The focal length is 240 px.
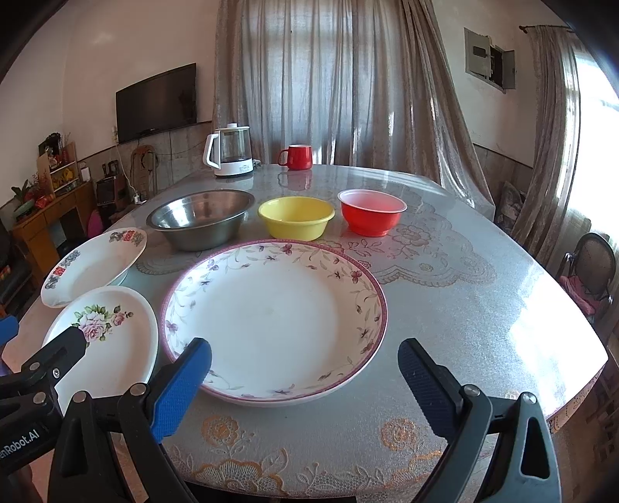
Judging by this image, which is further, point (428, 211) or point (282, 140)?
point (282, 140)

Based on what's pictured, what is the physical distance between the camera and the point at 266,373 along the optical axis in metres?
0.17

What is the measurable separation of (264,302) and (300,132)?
6.108ft

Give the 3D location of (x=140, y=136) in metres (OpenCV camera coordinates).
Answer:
(-1.615, -1.328, 1.654)

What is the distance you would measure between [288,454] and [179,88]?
8.047ft

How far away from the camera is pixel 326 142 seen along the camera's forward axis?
1.75 meters

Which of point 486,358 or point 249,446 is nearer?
point 249,446

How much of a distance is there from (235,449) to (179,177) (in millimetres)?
2410

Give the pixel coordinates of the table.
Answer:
(542, 333)

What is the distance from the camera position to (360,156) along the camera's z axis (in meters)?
1.77

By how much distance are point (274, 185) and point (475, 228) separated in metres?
0.53

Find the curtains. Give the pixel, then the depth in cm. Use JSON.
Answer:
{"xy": [348, 85], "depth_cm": 143.4}

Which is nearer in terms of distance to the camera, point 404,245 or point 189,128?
point 404,245

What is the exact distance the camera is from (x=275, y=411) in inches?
5.83

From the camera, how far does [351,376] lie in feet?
0.47

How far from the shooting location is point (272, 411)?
0.488 ft

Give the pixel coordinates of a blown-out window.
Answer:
(596,128)

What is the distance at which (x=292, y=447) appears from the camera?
12.6cm

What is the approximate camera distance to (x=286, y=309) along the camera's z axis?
23.0 cm

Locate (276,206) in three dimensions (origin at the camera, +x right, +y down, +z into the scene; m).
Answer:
(-0.045, -0.106, 0.384)
